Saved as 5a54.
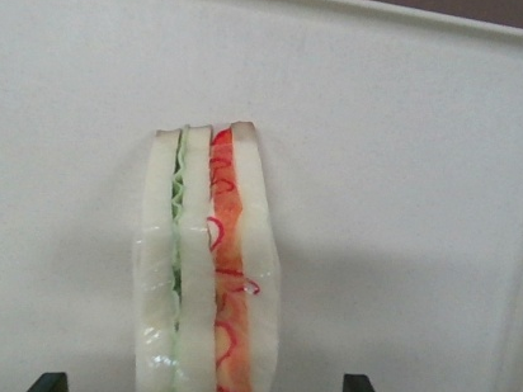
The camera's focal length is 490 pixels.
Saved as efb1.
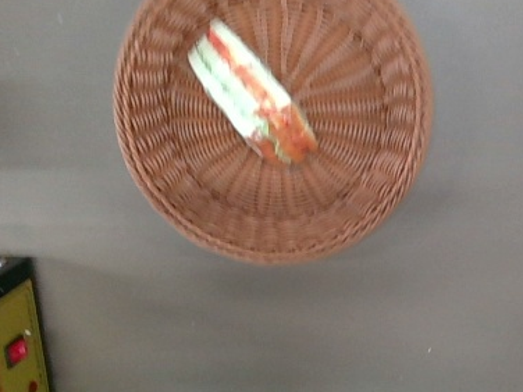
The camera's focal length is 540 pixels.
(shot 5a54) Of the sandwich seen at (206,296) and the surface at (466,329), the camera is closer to the sandwich seen at (206,296).
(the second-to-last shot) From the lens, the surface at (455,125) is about 24.8 cm away.
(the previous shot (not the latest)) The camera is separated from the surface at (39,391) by 12.9 cm.
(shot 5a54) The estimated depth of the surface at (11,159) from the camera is 22.1 cm.
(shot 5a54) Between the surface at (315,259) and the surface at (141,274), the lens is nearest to the surface at (141,274).
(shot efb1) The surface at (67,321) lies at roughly 64.4 cm from the camera.
